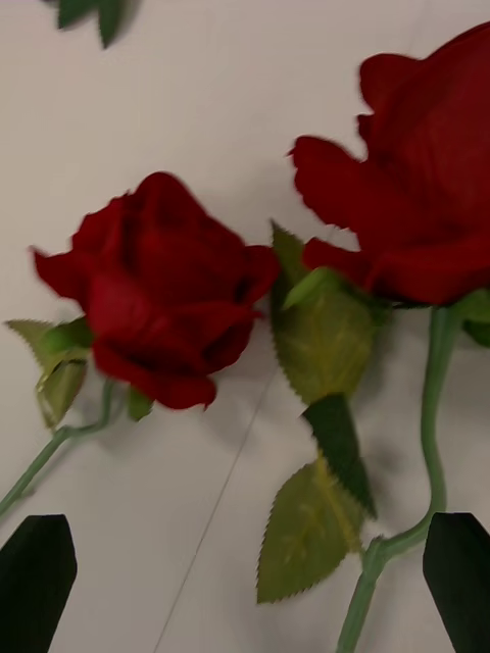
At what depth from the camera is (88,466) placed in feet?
0.704

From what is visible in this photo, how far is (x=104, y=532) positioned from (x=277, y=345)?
13.5 centimetres

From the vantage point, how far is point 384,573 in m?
0.139

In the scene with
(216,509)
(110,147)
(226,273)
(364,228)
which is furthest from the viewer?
(110,147)

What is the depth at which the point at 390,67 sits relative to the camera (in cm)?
9.1

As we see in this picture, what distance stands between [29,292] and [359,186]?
0.233 metres

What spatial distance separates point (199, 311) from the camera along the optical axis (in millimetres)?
128

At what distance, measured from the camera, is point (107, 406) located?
211 millimetres

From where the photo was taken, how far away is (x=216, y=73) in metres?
0.198

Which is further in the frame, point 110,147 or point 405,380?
point 110,147

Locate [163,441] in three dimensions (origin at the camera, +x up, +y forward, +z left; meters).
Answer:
(-0.054, 0.192, 0.036)

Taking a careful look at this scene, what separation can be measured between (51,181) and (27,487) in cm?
19.1

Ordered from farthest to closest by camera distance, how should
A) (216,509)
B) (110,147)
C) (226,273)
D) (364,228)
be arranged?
(110,147)
(216,509)
(226,273)
(364,228)

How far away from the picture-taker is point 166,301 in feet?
0.425

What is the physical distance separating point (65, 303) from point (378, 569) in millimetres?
206

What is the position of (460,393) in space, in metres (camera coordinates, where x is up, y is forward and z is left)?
(-0.022, 0.134, -0.074)

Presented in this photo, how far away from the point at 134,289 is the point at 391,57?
0.091 m

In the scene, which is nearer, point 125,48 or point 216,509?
point 216,509

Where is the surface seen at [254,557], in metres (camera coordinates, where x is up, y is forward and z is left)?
(-0.094, 0.163, -0.006)

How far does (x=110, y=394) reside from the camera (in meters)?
0.212

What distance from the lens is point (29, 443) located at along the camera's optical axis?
0.792 ft

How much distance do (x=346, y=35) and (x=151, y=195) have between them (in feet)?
0.361

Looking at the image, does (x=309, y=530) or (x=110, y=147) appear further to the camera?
(x=110, y=147)
